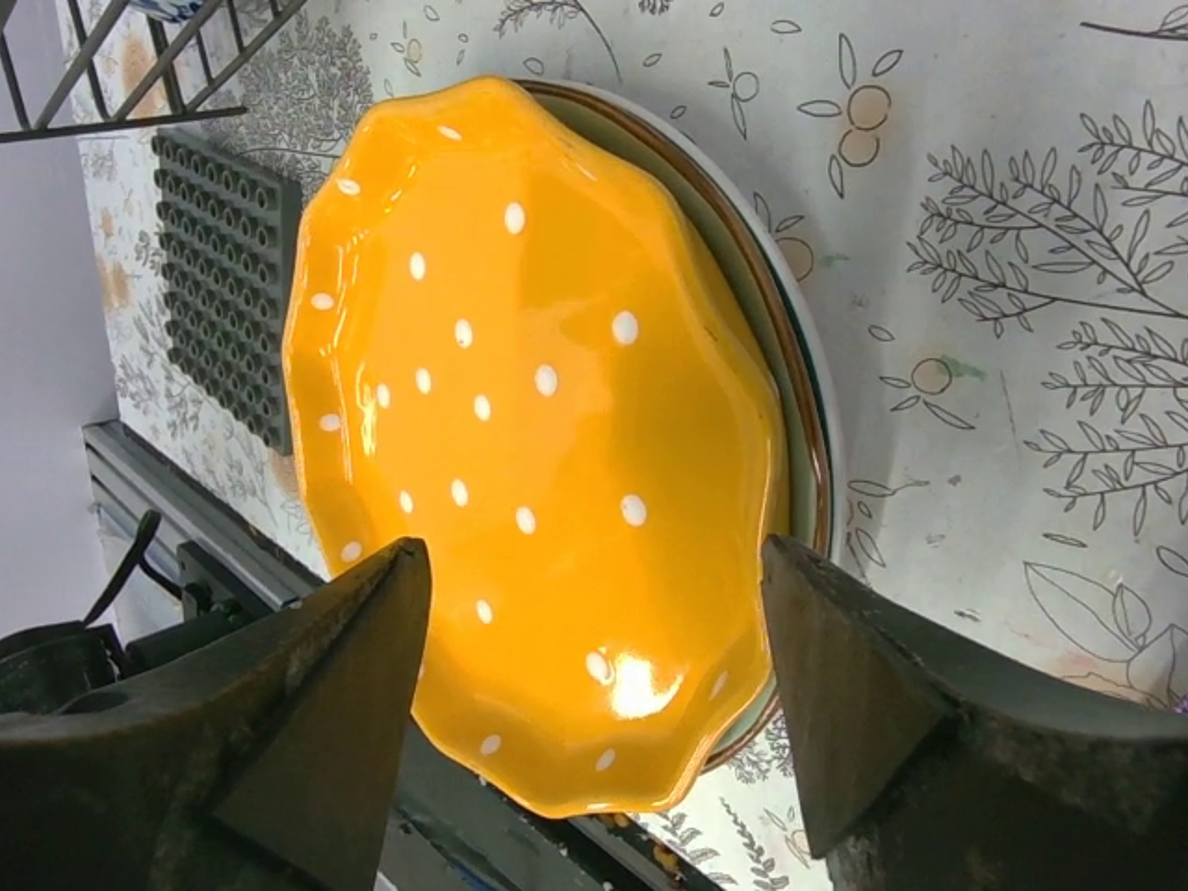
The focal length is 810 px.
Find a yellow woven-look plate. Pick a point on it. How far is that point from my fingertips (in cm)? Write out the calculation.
Where the fingertips would meet: pixel (593, 553), depth ≈ 14.9 cm
Yellow woven-look plate: pixel (539, 413), depth ≈ 21.1 cm
Ahead = object depth − fingertip depth = 21.1 − 14.9 = 6.2 cm
Right of the fingertips ≈ -1.5 cm
Down from the fingertips ≈ -2.9 cm
Total distance = √(ahead² + right² + down²) = √(6.2² + (-1.5)² + (-2.9)²) = 7.0 cm
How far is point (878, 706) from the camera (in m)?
0.087
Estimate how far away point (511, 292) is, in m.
0.209
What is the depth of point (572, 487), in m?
0.209
